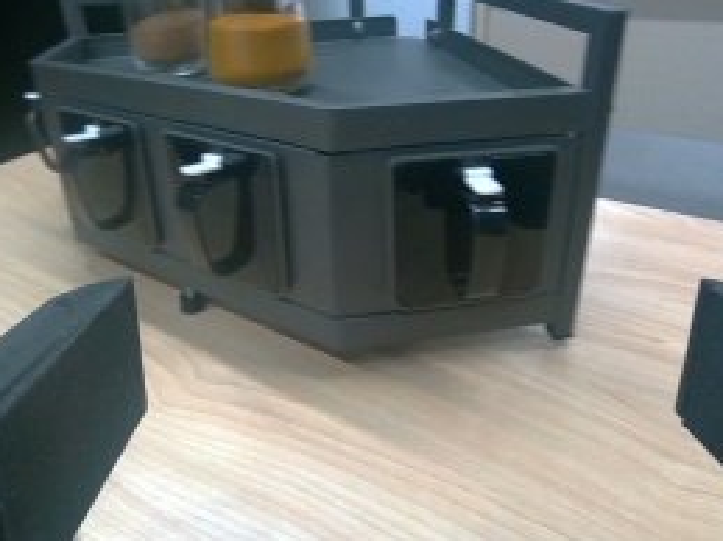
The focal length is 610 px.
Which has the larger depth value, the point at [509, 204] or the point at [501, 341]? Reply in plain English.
Comparing how far the point at [509, 204] and the point at [501, 341] are from the camera, the farther is the point at [501, 341].
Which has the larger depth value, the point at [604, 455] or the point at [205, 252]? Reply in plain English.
Comparing how far the point at [604, 455] and the point at [205, 252] are from the camera, the farther is the point at [205, 252].
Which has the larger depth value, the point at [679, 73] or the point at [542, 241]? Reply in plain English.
Comparing how far the point at [679, 73] and the point at [542, 241] are from the camera, the farther is the point at [679, 73].
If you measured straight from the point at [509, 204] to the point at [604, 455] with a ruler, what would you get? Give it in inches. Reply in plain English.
The Euclidean distance from the point at [509, 204] to the point at [604, 455] measures 4.8 inches.
